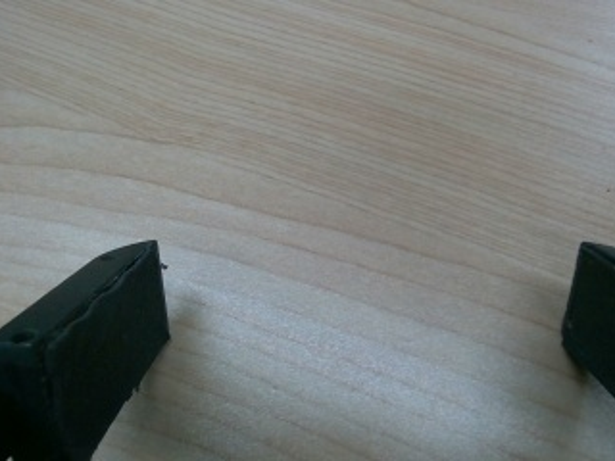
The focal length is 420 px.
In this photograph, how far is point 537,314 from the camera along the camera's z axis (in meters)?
0.10

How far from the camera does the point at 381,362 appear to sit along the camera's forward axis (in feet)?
0.30

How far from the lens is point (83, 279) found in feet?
0.23

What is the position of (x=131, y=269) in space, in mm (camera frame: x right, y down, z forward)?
(-30, 7, 73)

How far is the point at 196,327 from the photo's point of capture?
0.323 ft

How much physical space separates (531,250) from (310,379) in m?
0.06

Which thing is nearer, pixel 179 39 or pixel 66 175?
pixel 66 175

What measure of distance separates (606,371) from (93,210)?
123mm

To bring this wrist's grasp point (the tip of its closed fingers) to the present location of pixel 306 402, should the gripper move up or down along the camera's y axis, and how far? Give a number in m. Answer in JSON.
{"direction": "down", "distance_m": 0.031}

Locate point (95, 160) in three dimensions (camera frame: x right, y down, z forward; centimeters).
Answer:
(-6.1, -2.0, 12.2)

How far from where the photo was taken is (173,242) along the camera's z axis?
0.358 feet

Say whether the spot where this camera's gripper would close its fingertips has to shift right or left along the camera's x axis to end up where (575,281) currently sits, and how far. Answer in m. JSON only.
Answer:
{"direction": "right", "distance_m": 0.038}

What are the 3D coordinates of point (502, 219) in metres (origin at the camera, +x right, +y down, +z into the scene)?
(0.052, -0.003, 0.108)

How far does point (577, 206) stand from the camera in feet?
0.36

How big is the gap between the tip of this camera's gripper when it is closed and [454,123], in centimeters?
5.0

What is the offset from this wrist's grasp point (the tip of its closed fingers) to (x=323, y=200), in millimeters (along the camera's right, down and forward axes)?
(-9, -14, 1)

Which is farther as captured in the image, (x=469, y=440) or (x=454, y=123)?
(x=454, y=123)

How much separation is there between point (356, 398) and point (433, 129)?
7.9 centimetres

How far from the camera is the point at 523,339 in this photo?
0.09 m

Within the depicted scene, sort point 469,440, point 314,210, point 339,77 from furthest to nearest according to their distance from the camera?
1. point 339,77
2. point 314,210
3. point 469,440

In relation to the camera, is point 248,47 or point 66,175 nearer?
point 66,175

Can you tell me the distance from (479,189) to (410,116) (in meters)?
0.03

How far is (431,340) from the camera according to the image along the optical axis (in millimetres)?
95

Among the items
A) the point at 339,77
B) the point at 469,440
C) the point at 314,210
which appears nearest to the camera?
the point at 469,440

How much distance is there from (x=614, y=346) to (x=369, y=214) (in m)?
0.06

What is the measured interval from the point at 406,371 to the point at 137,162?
9.2cm

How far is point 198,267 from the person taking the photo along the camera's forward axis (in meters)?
0.11
